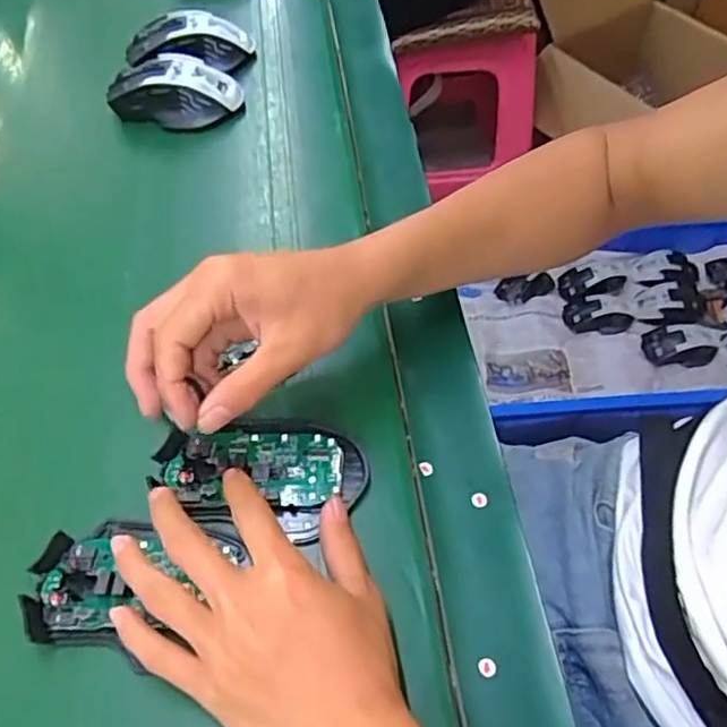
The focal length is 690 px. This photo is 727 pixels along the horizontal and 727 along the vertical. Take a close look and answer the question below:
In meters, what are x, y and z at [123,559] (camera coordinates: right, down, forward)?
(-0.118, 0.097, 0.339)

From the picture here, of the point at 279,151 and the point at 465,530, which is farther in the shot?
the point at 279,151

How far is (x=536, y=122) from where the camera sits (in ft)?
4.518

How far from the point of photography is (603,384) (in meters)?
1.055

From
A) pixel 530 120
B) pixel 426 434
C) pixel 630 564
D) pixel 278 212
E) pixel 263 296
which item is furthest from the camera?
pixel 530 120

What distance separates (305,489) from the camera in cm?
37.8

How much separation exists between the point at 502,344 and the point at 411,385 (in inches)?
28.10

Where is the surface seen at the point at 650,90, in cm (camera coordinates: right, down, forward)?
(64.6, -61.5, 155.6)

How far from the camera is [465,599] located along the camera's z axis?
34.0 cm

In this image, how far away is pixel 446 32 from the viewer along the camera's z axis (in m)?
1.168

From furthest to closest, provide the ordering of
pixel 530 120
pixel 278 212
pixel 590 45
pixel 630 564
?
pixel 590 45
pixel 530 120
pixel 278 212
pixel 630 564

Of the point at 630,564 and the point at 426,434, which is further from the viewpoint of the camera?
the point at 630,564

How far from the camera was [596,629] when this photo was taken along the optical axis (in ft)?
1.462

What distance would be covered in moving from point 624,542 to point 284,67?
0.507 meters

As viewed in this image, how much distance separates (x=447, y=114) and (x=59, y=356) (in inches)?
53.92

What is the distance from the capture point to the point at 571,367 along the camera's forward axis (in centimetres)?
108.3

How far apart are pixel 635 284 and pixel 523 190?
78.7 cm

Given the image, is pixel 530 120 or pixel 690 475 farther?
pixel 530 120

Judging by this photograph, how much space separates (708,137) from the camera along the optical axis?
1.231 ft

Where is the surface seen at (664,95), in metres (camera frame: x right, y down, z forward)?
(0.678, -0.603, 1.558)

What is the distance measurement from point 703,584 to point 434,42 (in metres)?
1.035

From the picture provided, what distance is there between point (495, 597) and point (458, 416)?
0.115 m

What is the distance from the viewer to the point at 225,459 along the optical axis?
391 millimetres
